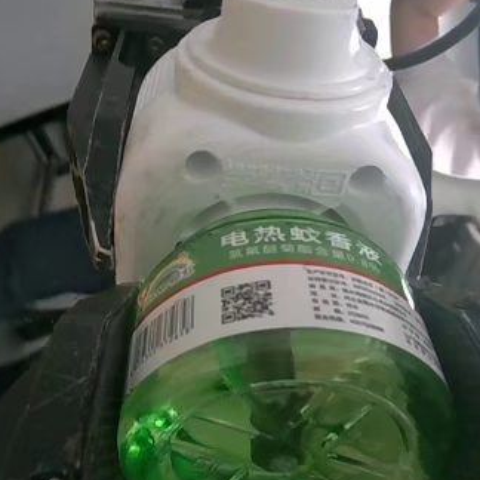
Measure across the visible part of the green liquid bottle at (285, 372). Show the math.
Real span ≈ 3.6 cm
Endpoints: (131, 372), (439, 372)
Apparent span = 439 − 131 = 308 px
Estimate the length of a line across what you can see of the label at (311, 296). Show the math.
Real span ≈ 3.6 cm
Endpoints: (139, 303), (407, 293)
Apparent span = √((407 − 139)² + (303 − 293)²) = 268 px
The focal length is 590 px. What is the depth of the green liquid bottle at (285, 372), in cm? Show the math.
Distance from the camera = focal length × real span / apparent span = 590 × 3.6 / 308 = 6.9 cm
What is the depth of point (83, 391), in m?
0.065
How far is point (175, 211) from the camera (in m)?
0.092
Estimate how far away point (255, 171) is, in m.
0.089
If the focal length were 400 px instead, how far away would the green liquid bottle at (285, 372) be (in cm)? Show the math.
Distance from the camera = focal length × real span / apparent span = 400 × 3.6 / 308 = 4.7 cm
